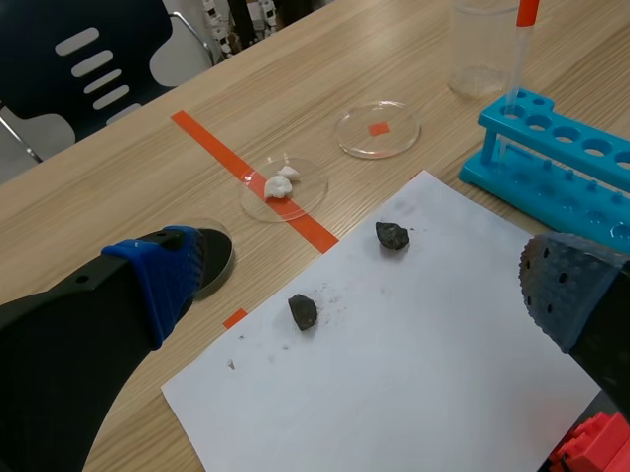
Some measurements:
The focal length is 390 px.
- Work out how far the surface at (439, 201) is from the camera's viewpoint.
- 0.353 m
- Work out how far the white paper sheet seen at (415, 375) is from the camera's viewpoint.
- 0.263 m
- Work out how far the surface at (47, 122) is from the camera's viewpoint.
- 1.265 m
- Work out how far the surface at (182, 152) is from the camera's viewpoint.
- 0.468 m
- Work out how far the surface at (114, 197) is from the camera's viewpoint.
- 0.435 m
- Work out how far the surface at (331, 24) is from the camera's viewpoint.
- 0.606 m
